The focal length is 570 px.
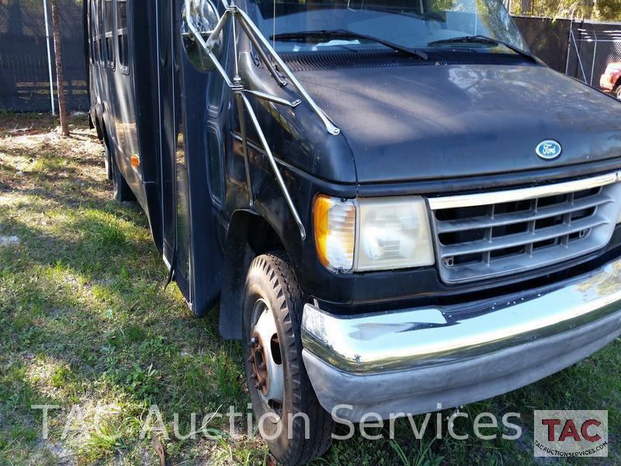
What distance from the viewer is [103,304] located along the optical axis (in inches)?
166

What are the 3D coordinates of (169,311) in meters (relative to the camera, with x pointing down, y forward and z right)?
(0.56, 4.12, -1.02)

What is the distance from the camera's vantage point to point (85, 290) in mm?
4426

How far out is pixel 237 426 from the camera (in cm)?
301

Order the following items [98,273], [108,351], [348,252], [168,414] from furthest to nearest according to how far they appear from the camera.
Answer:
[98,273], [108,351], [168,414], [348,252]

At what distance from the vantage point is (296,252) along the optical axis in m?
2.21

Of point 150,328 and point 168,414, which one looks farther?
point 150,328

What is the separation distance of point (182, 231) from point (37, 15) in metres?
11.7

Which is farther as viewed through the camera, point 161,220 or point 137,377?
point 161,220

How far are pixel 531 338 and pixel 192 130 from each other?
1.97 meters

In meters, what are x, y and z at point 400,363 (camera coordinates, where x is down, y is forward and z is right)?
(0.46, 2.02, 0.32)

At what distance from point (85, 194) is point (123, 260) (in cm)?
240

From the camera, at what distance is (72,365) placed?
350 cm

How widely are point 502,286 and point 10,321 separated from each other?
3.30 meters

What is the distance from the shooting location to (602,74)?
47.7ft

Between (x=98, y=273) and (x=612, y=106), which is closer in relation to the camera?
(x=612, y=106)

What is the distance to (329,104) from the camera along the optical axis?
2240 millimetres

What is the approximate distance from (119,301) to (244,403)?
5.19 feet

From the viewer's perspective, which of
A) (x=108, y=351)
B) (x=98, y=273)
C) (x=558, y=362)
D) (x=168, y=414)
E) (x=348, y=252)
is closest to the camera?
(x=348, y=252)

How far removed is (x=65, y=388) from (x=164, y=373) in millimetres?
556

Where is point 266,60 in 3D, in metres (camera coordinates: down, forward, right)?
(-0.65, 2.17, -0.17)

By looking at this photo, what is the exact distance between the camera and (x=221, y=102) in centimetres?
285

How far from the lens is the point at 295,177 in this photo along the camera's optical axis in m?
2.19
